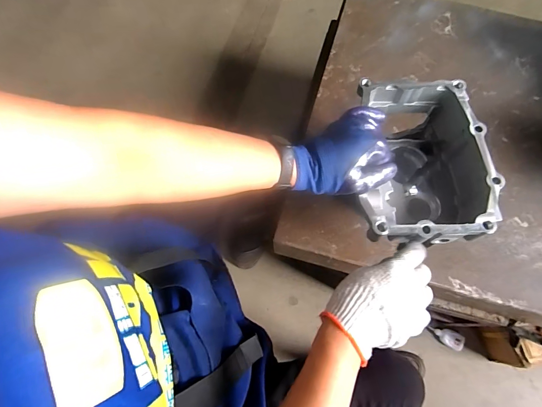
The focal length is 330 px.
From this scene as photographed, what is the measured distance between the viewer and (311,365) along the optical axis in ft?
1.05

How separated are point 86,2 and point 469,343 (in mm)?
1891

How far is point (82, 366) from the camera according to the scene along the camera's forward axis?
20.5cm

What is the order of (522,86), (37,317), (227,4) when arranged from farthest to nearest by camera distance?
(227,4) > (522,86) > (37,317)

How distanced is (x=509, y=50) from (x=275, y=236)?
0.70m

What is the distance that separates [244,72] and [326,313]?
112.5 cm

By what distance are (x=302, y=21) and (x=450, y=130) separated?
1.03 m

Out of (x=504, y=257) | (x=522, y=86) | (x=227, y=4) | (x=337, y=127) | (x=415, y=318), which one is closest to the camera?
(x=415, y=318)

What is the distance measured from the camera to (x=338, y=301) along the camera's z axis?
1.122 ft

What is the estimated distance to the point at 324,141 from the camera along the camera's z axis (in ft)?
1.37

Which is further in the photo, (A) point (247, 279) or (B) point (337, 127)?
(A) point (247, 279)

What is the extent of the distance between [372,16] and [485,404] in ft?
3.39

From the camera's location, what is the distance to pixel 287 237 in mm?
602

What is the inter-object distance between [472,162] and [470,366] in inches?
26.77

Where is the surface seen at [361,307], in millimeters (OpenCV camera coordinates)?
(92, 104, 331)

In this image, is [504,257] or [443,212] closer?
[443,212]

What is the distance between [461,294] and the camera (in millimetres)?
566

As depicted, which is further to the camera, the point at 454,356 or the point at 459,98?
the point at 454,356

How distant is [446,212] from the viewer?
472mm

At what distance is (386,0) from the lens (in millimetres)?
804

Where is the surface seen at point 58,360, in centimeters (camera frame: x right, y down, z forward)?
(-11.8, 8.8, 19.8)

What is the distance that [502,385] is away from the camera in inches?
33.45

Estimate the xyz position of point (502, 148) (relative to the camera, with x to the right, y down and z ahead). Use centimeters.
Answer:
(47.3, -11.2, 64.5)
